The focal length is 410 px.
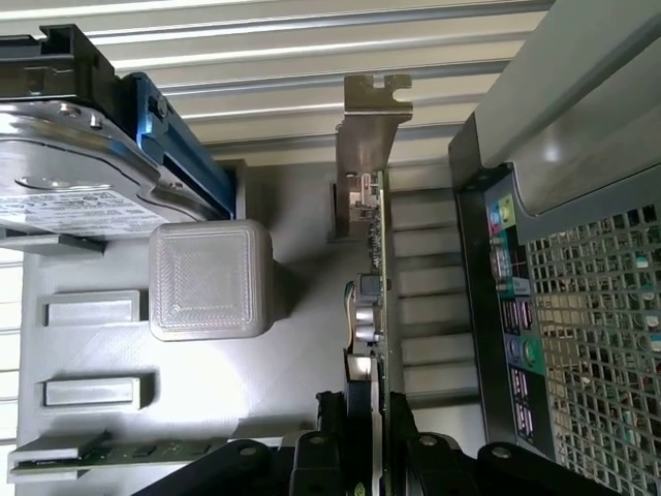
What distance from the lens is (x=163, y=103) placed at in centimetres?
12.2

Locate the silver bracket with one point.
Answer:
[369,125]

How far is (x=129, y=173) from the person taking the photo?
0.415 ft

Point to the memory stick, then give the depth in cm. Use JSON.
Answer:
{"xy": [103, 457], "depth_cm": 20.6}

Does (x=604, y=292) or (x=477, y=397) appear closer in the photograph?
(x=604, y=292)

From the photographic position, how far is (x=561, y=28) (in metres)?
0.12

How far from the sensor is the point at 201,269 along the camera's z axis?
95 millimetres

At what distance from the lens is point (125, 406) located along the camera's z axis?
0.21m

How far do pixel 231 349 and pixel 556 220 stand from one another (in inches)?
6.83

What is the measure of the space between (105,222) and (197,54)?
0.14m

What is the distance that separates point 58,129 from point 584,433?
0.649 feet

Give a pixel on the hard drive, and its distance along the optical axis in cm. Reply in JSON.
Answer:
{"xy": [72, 176], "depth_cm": 12.5}

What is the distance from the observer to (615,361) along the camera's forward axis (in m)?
0.13

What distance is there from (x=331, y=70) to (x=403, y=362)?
186 mm

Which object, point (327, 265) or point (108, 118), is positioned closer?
point (108, 118)

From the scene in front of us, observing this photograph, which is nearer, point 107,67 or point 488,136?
point 107,67

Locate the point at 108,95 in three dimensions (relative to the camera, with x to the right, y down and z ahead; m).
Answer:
(-0.056, -0.040, 0.102)

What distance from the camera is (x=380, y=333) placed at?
0.427 ft

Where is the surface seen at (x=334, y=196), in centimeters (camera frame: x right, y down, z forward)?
(0.3, -3.3, 23.8)

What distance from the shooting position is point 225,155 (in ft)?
0.83

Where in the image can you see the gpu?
(373, 265)
